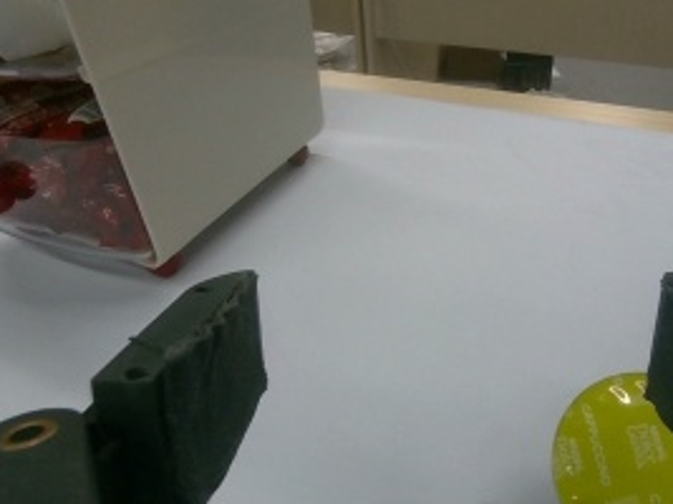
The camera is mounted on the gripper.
how far away is the yellow-lidded capsule @ x=641, y=480 from the camera in this shot
Answer in a sentence. (Use "absent" if it's out of view.)
Answer: Along the camera's viewing axis, the yellow-lidded capsule @ x=641, y=480 is 0.132 meters out.
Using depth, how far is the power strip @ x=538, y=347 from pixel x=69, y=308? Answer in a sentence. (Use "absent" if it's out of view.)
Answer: absent
